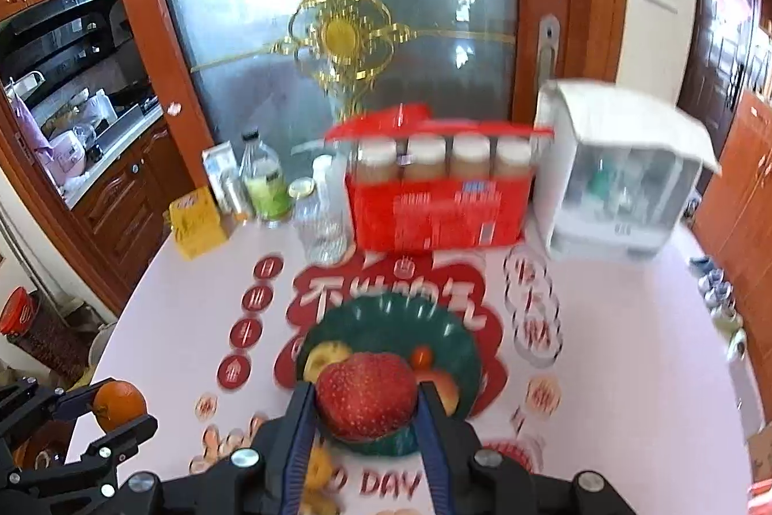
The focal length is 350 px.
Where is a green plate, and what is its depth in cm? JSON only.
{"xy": [390, 322], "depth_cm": 50.2}
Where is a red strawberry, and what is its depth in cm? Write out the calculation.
Location: (368, 395)
Opposite edges: (321, 415), (413, 375)
Size in the image = √((413 - 321)² + (415 - 375)²) = 100 px
Physical size ≈ 3.3 cm
Depth = focal length × physical size / size in the image = 350 × 3.3 / 100 = 11.6 cm
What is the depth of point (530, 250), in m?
0.574
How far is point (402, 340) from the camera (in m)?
0.486
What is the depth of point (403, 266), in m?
0.583
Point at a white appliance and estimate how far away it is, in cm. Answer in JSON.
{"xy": [621, 166], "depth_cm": 39.9}
